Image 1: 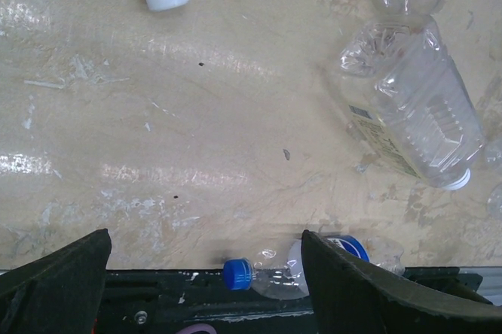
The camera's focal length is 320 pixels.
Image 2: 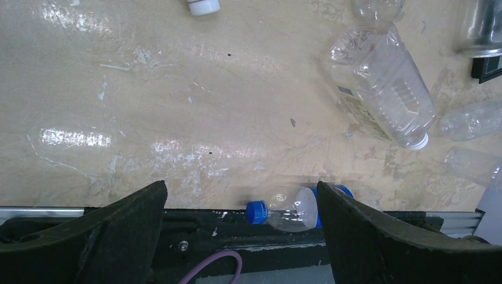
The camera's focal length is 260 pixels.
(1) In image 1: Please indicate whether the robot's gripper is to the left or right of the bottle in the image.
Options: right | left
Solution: left
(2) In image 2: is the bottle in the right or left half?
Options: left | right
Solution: right
